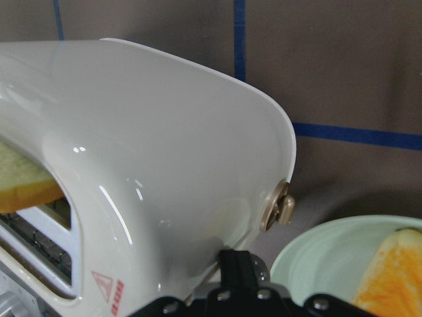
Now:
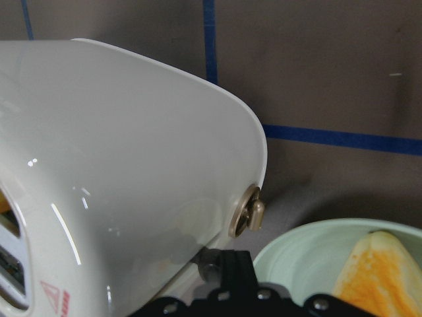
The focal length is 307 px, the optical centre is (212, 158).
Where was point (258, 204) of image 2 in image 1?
[288, 199]
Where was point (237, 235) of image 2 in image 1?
[266, 229]
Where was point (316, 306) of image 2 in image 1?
on the gripper
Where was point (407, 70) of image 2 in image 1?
out of view
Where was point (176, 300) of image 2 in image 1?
on the gripper
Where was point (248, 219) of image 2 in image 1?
[277, 214]
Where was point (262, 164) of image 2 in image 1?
[291, 160]
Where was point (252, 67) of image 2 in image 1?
[281, 66]
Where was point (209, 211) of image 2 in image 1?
[243, 203]
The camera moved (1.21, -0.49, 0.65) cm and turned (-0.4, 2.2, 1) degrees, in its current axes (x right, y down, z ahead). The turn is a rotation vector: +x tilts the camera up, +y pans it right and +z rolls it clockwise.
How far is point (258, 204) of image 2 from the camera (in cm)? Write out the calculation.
In image 1: (288, 199)
Lens distortion: small
Without the rotation = (288, 199) rotated by (0.4, -2.2, -1) degrees = (276, 195)
Shift in x = 276 - 258 = 18 px
Pixels from centre = 276 - 212 = 64 px
Depth = (focal length * move right - pixels from centre * move ahead) / shift = (307 * 1.21 - 64 * 0.65) / 18 = (371.47 - 41.6) / 18 = 329.87 / 18 = 18.3 cm
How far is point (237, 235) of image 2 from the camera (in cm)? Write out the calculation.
In image 1: (266, 229)
Lens distortion: small
Without the rotation = (266, 229) rotated by (0.4, -2.2, -1) degrees = (255, 225)
Shift in x = 255 - 237 = 18 px
Pixels from centre = 255 - 212 = 43 px
Depth = (focal length * move right - pixels from centre * move ahead) / shift = (307 * 1.21 - 43 * 0.65) / 18 = (371.47 - 27.95) / 18 = 343.52 / 18 = 19.1 cm
